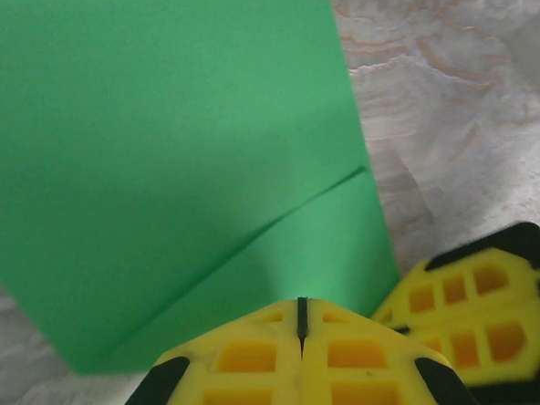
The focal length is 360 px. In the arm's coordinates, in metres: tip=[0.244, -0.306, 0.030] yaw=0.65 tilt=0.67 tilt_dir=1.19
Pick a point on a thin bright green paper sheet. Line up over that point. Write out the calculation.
Thin bright green paper sheet: at (187, 185)
Spot straight below the gripper: (269, 298)
Gap right in the picture ≈ -0.023 m
Gap up in the picture ≈ 0.035 m
Picture right, in the arm's axes = (cos(yaw), sin(yaw)) = (cos(0.65), sin(0.65)) = (0.796, 0.605)
Picture up, in the arm's axes = (-sin(yaw), cos(yaw)) = (-0.605, 0.796)
Move = gap right · picture right + gap up · picture up = -0.023 · (0.796, 0.605) + 0.035 · (-0.605, 0.796) = (-0.039, 0.014) m
Target = tip + move = (0.244, -0.306) + (-0.039, 0.014) = (0.205, -0.292) m
Distance to move = √((-0.039)² + 0.014²) = 0.041 m
Lined up before moving (within 0.02 m)? 0.041 ≥ 0.02, so no
